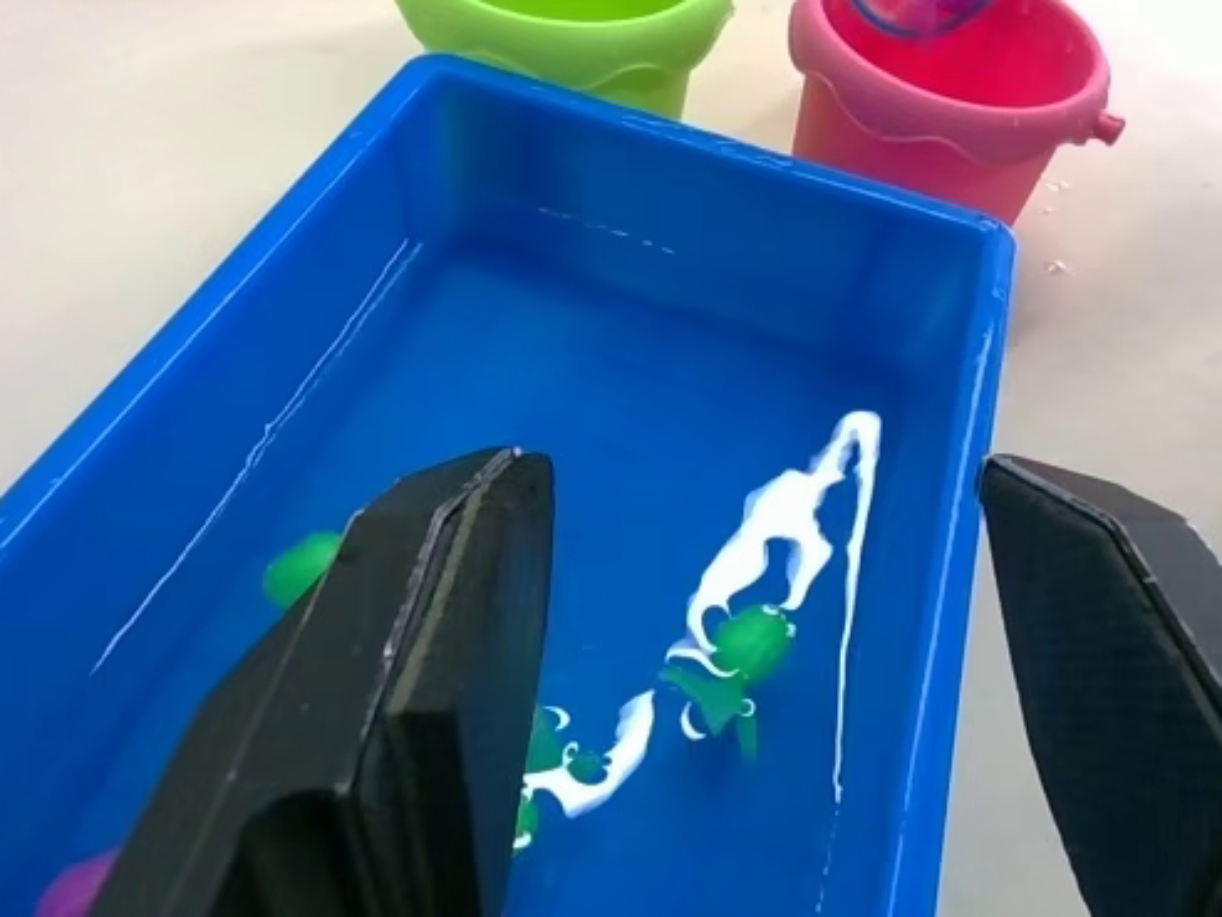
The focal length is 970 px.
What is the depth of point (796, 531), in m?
0.28
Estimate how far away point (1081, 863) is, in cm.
7.3
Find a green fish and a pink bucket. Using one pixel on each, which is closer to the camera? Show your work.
Green fish: pixel (754, 638), depth ≈ 23.9 cm
Pink bucket: pixel (958, 115), depth ≈ 30.7 cm
Depths: 23.9 < 30.7
Closer: green fish
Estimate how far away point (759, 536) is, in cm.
27.6
